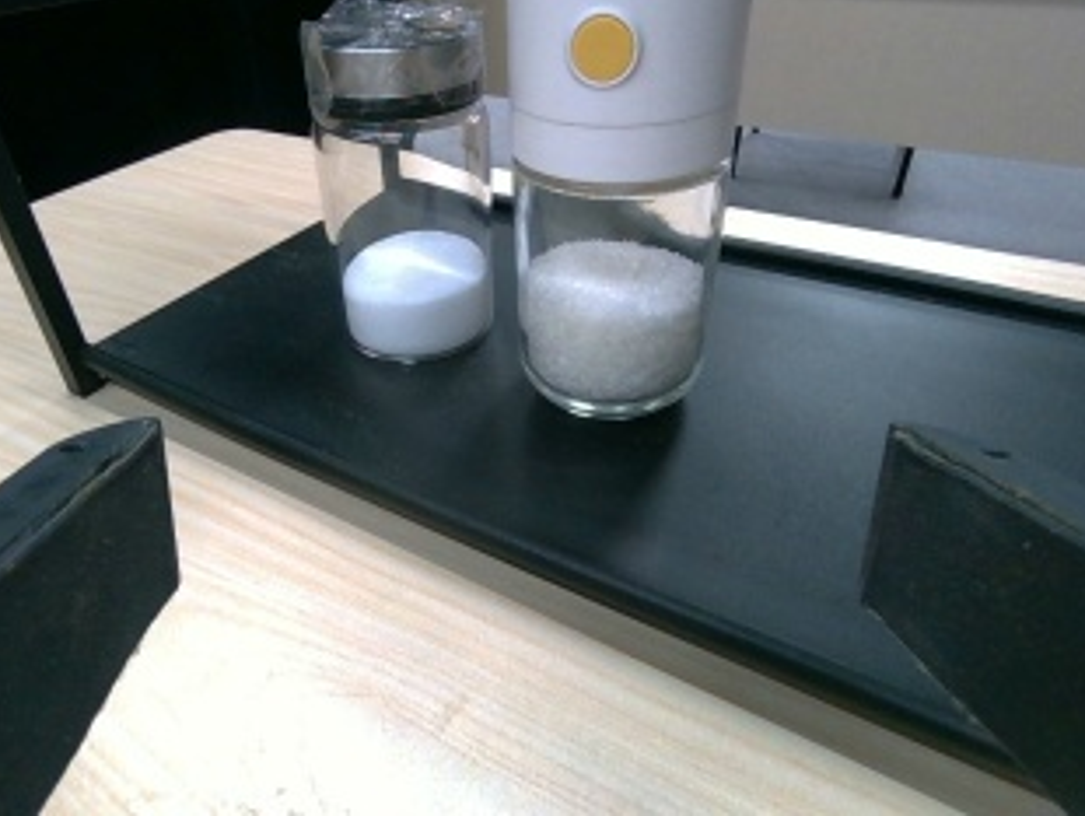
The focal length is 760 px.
Operator: If the arm picks up the white-capped shaker and sets it down on the dark lid, is its sideways motion in the image rightward?
Robot: no
Operator: To get the dark lid sliding away from the white-capped shaker, which side of it do I hit, left or right, camera view?
Robot: right
Operator: Sorting by position in the frame with the lowest in the image listed first, which of the dark lid or the white-capped shaker comes first?
Robot: the white-capped shaker
Operator: Starting a slow downward pan at the top of the picture, which would a viewer see before the other: the white-capped shaker or the dark lid?
Robot: the dark lid
